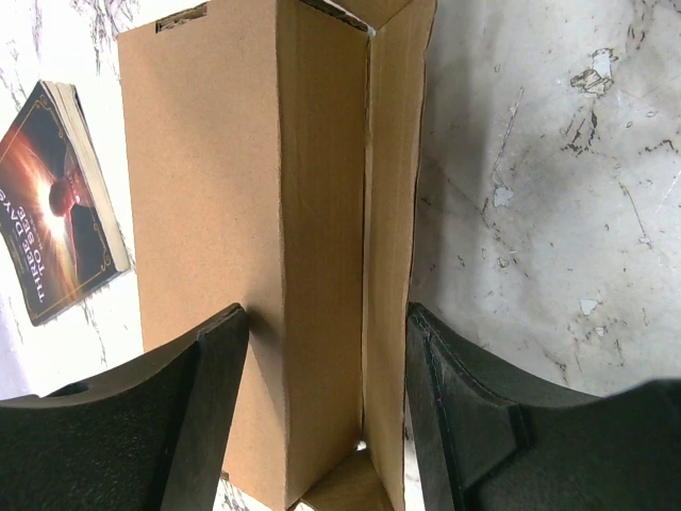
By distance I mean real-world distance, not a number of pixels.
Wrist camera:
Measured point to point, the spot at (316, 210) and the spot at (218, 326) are five centimetres apart.
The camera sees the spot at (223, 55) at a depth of thirteen centimetres.
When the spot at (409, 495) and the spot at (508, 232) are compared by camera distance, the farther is the spot at (409, 495).
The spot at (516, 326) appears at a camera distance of fourteen centimetres.
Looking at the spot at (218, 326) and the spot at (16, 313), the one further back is the spot at (16, 313).
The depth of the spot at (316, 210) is fourteen centimetres.
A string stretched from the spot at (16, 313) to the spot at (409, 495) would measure forty-nine centimetres.
